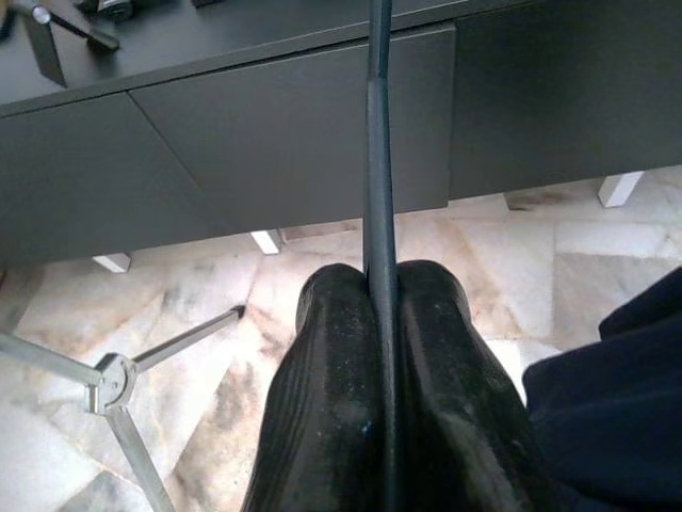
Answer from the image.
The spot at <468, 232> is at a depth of 92.6 centimetres.
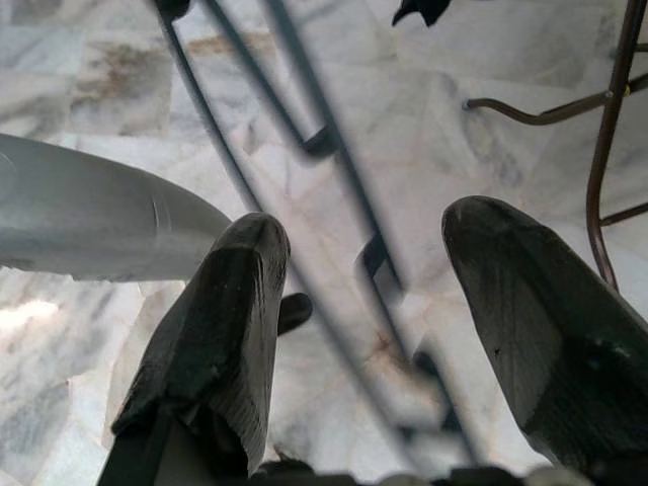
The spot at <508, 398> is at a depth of 7.8 centimetres.
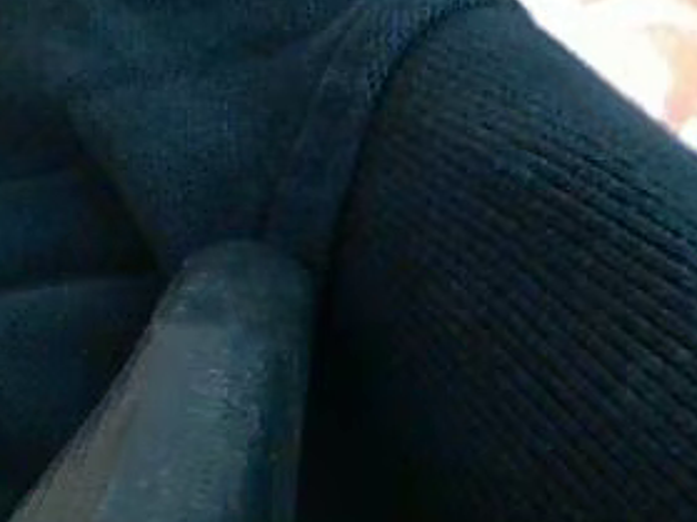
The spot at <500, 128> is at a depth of 8.2 centimetres.
